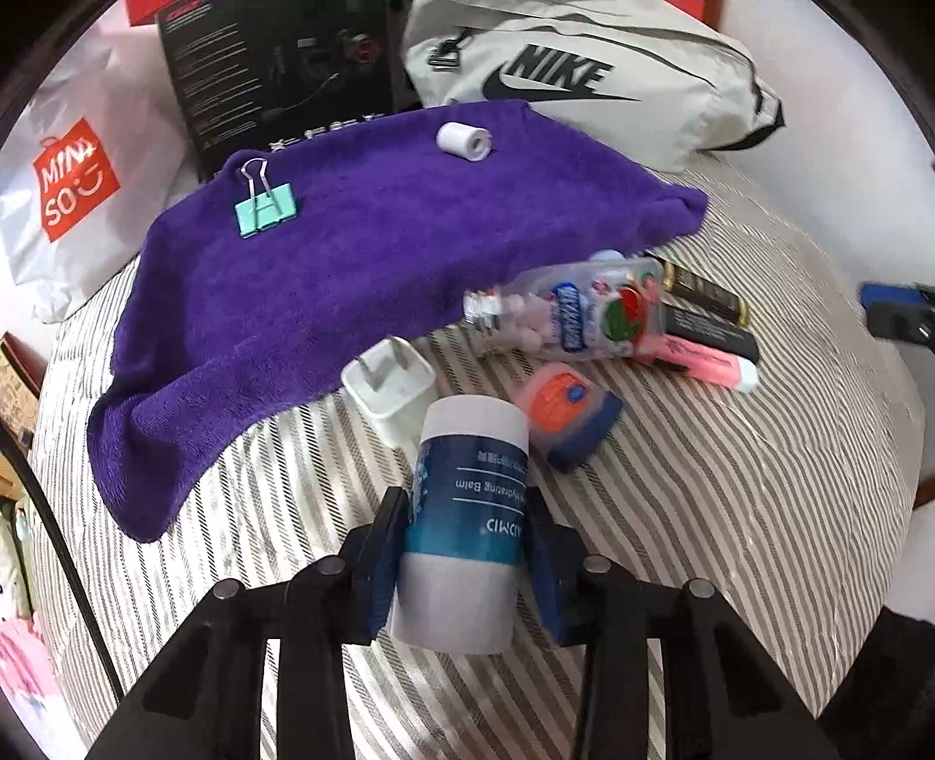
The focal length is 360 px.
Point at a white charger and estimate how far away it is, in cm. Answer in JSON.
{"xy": [389, 389], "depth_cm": 11.9}
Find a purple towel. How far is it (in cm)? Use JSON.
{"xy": [363, 246], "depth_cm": 18.5}
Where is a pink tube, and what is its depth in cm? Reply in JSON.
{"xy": [702, 363], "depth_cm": 14.3}
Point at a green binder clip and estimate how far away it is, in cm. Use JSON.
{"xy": [266, 205], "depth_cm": 19.2}
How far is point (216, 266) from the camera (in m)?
0.186
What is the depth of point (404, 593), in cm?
8.8
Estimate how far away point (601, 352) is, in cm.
13.6
